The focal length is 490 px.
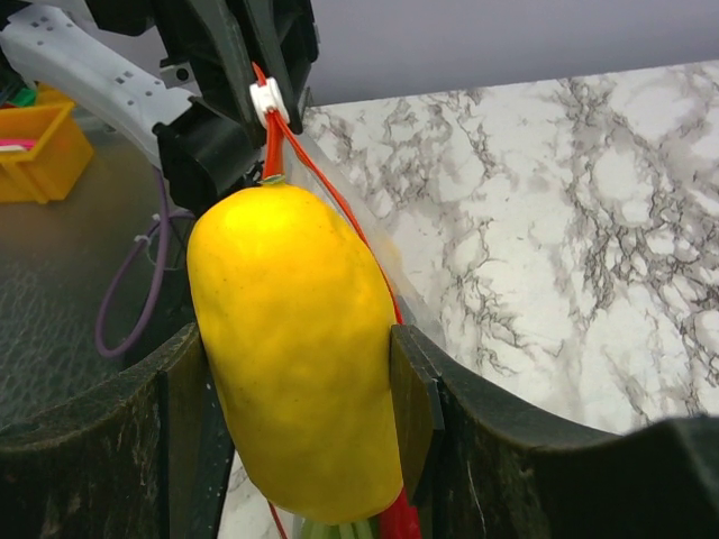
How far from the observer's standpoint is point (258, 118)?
0.169 metres

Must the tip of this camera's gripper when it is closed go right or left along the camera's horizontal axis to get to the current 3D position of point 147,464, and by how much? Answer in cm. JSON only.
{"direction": "left", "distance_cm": 2.0}

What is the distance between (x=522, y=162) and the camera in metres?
0.542

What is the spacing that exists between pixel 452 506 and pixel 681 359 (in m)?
0.371

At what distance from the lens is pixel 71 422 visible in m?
0.071

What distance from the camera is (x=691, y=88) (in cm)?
58.5

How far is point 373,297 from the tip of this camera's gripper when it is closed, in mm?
26

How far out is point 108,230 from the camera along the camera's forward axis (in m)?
0.561

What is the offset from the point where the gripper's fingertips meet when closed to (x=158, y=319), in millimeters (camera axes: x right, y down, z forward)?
(-178, 29, 313)

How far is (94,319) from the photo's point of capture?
474mm

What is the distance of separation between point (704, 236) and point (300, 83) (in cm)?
40.4

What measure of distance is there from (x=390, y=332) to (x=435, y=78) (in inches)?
24.41

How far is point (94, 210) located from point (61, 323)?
0.177 metres

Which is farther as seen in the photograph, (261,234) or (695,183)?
(695,183)

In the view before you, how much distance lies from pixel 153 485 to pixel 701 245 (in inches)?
19.29

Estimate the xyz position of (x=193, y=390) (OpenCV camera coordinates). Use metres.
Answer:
(-0.040, 0.029, 0.115)

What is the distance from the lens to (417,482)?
0.340 feet

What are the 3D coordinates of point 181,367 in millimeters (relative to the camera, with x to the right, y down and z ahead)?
(-40, 22, 107)

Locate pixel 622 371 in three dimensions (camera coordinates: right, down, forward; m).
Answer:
(0.196, 0.076, 0.374)

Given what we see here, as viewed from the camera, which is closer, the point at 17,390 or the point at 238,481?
the point at 238,481

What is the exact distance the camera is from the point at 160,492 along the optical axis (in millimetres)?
90

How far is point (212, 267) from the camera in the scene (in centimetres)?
12.3

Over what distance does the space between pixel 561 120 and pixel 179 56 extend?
47.9cm

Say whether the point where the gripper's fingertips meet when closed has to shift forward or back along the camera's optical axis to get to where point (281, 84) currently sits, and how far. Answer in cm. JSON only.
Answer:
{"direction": "forward", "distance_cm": 2.4}

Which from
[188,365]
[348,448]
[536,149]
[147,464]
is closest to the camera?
[147,464]

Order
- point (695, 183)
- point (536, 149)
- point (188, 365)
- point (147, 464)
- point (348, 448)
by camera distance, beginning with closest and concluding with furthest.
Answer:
point (147, 464) < point (188, 365) < point (348, 448) < point (695, 183) < point (536, 149)

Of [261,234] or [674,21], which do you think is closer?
[261,234]
